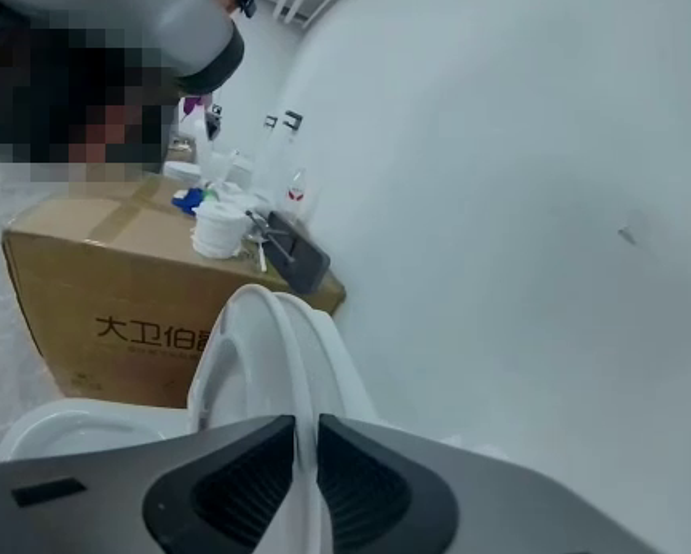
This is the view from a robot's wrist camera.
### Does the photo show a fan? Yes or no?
no

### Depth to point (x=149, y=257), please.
~38.8 cm

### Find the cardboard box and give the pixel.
(x=112, y=318)

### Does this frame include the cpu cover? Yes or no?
no

